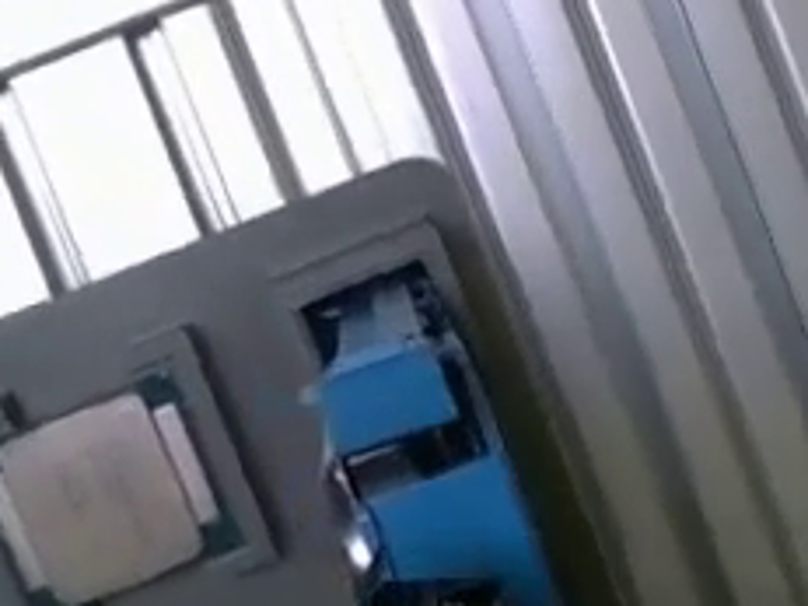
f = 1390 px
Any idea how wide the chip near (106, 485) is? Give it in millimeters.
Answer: approx. 49 millimeters
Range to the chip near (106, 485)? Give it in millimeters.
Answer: approx. 316 millimeters
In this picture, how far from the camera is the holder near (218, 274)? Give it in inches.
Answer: approx. 12.9 inches
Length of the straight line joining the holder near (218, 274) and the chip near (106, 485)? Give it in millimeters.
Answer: approx. 55 millimeters
